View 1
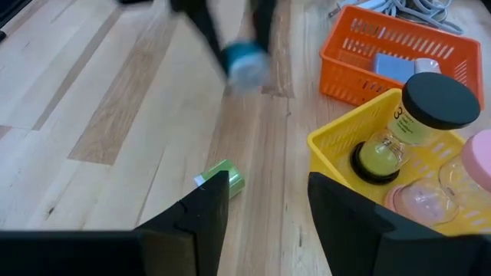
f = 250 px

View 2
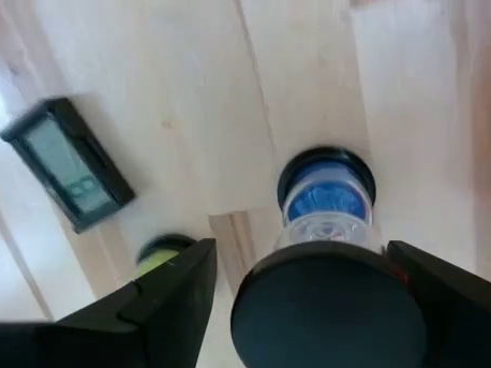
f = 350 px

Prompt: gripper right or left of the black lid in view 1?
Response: left

